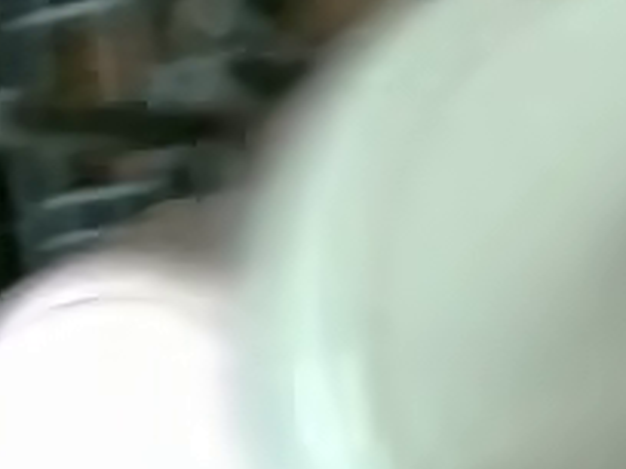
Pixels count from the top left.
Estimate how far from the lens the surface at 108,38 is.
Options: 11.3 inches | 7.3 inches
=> 11.3 inches
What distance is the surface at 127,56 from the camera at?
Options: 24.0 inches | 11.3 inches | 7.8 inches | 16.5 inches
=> 11.3 inches
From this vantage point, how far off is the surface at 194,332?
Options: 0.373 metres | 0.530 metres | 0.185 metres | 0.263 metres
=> 0.185 metres
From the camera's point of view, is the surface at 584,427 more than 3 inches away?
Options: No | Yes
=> Yes
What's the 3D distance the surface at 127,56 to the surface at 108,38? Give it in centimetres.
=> 0.8 centimetres.
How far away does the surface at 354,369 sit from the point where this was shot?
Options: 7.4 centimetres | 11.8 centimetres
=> 11.8 centimetres
